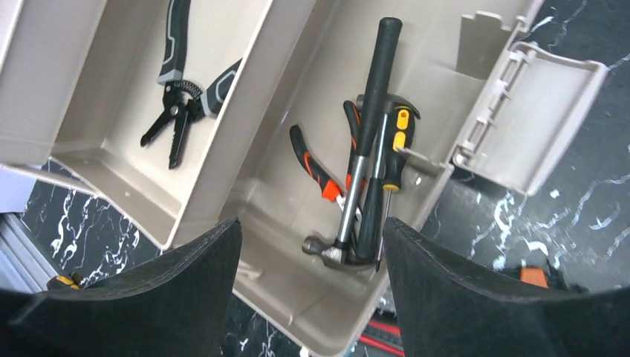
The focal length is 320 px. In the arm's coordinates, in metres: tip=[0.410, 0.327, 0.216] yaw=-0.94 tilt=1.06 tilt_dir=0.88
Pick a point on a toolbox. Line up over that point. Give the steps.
Toolbox: at (501, 96)
Spot straight below the gripper: (391, 223)
Gap right in the picture ≈ 0.094 m
Gap up in the picture ≈ 0.080 m
Picture right, in the arm's axes = (cos(yaw), sin(yaw)) = (cos(-0.94), sin(-0.94)) = (0.590, -0.808)
Picture up, in the arm's axes = (-sin(yaw), cos(yaw)) = (0.808, 0.590)
Move = gap right × picture right + gap up × picture up = 0.094 × (0.590, -0.808) + 0.080 × (0.808, 0.590) = (0.120, -0.029) m
Goal = tip + move = (0.410, 0.327) + (0.120, -0.029) = (0.530, 0.298) m
Distance to move = √(0.120² + (-0.029)²) = 0.123 m
Lined up to begin with (within 0.02 m)? 0.123 ≥ 0.02, so no
